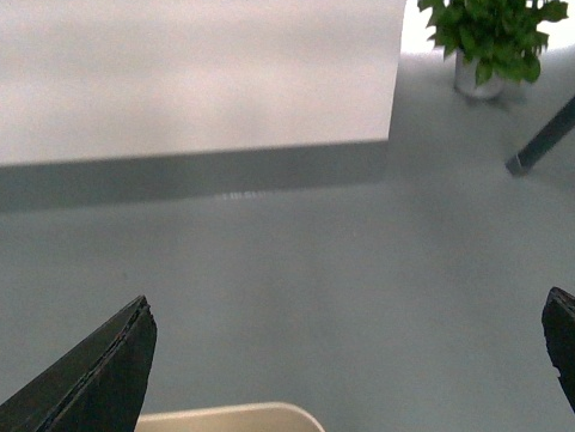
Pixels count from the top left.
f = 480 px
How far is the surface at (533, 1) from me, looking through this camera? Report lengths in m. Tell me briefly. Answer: The z-distance from the camera to the surface at (533, 1) is 1.174 meters.
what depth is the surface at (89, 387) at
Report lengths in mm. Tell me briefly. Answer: Seen from the camera, the surface at (89, 387) lies at a depth of 75 millimeters.
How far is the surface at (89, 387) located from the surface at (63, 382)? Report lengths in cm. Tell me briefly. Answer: Between the surface at (89, 387) and the surface at (63, 382), the distance is 0.4 centimeters.
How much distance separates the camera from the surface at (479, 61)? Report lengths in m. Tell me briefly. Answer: The camera sees the surface at (479, 61) at a depth of 1.192 meters.
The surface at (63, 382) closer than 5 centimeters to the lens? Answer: No.
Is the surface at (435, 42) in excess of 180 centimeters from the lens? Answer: No.
